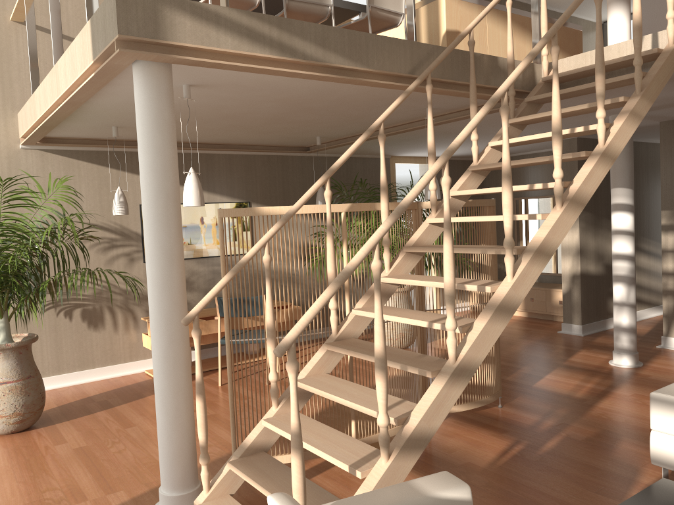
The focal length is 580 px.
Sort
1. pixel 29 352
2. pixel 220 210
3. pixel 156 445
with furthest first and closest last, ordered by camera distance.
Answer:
1. pixel 29 352
2. pixel 156 445
3. pixel 220 210

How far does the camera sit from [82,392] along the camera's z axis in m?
5.60

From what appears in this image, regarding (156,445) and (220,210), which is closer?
(220,210)

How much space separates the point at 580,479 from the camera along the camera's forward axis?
10.9ft

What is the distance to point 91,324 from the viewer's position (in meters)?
6.02

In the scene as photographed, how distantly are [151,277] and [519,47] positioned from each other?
474cm

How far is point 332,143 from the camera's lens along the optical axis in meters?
6.96

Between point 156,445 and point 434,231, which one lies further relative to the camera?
point 156,445

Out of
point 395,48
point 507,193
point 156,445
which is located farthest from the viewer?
point 156,445

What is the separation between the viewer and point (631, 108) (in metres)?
3.45

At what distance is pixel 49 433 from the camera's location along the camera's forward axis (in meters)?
4.51

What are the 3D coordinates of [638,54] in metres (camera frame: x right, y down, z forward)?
(1.81, -1.19, 3.51)

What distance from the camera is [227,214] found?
3.40 m

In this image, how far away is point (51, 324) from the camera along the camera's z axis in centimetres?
580

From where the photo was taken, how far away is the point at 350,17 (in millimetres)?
5379

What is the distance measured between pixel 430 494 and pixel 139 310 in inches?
194

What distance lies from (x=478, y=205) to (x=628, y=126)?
3.83ft

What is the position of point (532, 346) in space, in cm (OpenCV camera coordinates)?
(222, 106, 661)

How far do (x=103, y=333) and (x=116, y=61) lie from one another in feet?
12.6

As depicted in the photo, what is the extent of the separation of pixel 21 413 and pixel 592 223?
6.34 meters

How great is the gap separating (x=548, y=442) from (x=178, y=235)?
8.97 ft

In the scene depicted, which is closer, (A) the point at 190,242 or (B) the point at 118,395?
(B) the point at 118,395

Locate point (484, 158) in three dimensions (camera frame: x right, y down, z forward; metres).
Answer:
(1.03, -0.66, 4.09)
